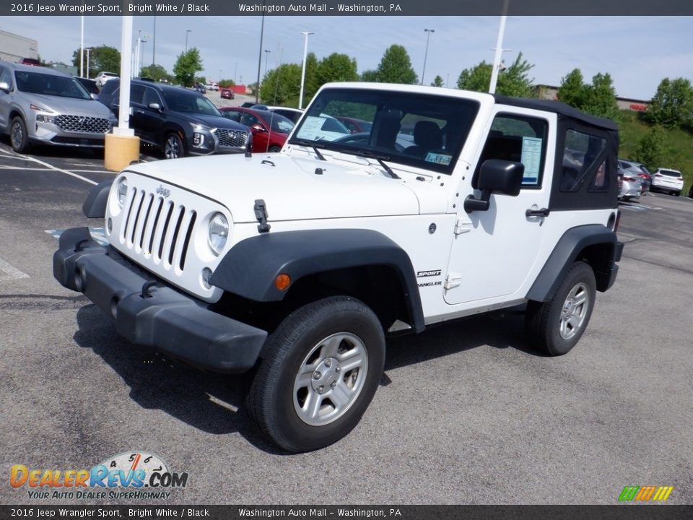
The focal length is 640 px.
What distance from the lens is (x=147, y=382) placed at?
3904 mm

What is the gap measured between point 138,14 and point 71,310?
9.29 meters

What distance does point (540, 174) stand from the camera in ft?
15.1

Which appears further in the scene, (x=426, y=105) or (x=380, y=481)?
(x=426, y=105)

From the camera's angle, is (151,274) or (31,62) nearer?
(151,274)

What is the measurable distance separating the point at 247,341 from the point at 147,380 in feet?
4.46

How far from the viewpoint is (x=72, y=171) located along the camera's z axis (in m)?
11.4

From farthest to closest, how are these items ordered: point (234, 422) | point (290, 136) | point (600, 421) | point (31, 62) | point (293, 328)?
1. point (31, 62)
2. point (290, 136)
3. point (600, 421)
4. point (234, 422)
5. point (293, 328)

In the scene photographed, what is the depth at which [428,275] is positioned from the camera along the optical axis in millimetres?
3832

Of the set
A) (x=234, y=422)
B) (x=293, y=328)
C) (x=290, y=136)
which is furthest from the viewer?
(x=290, y=136)

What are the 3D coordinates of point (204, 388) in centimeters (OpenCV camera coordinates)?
(-87, 79, 393)

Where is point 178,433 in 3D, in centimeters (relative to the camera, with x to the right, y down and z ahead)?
(-89, 92, 339)

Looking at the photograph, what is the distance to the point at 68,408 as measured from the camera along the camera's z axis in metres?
3.48

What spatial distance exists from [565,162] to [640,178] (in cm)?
2042

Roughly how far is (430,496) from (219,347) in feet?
4.22

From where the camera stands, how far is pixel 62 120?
12.2m

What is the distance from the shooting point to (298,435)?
323cm

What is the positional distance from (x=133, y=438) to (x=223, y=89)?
62902mm

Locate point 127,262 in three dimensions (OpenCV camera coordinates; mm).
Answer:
(-1266, 15, 3688)

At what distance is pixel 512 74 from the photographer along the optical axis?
33.4 m

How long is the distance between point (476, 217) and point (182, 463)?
2278 mm

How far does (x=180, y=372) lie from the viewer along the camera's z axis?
4.11 meters

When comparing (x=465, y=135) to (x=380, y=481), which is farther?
(x=465, y=135)
